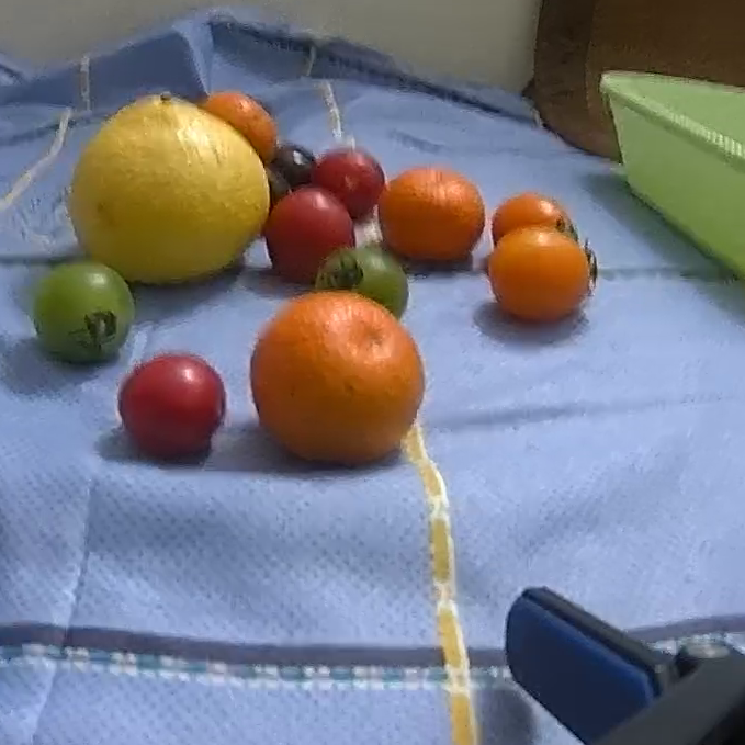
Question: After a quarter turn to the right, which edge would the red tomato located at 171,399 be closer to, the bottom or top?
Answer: Top

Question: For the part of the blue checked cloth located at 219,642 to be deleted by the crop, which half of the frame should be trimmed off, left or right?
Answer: Left

